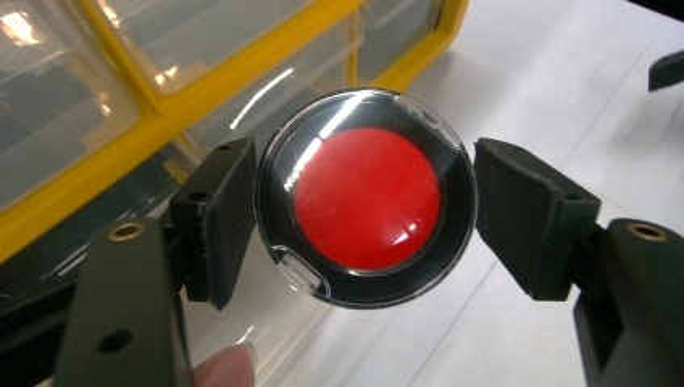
estimated width of the disc at pixel [367, 197] ... 2.2 in
the white table at pixel [565, 97] vs the disc at pixel [367, 197] closest ... the disc
